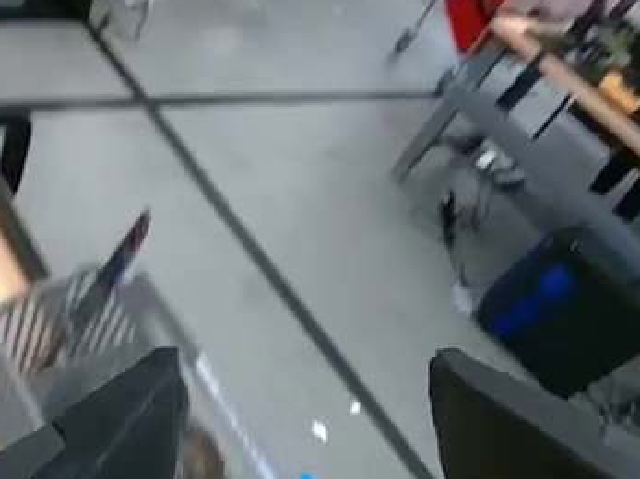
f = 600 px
Operator: What's the as-the-crow-flies distance from the spot at x=152, y=59 to the spot at x=124, y=72? Report lengths in m.
Robot: 0.21
Operator: Estimate the real-world distance between the spot at x=93, y=105 and the spot at x=213, y=273. Report lengths in m.
Robot: 0.86
Operator: Guess how far the spot at x=456, y=4 is from the lens. Report lengths in m.
Robot: 3.81
Operator: Say whether the spot at x=93, y=105 is located less than 3 meters from the camera that shot this. Yes or no?
Robot: yes
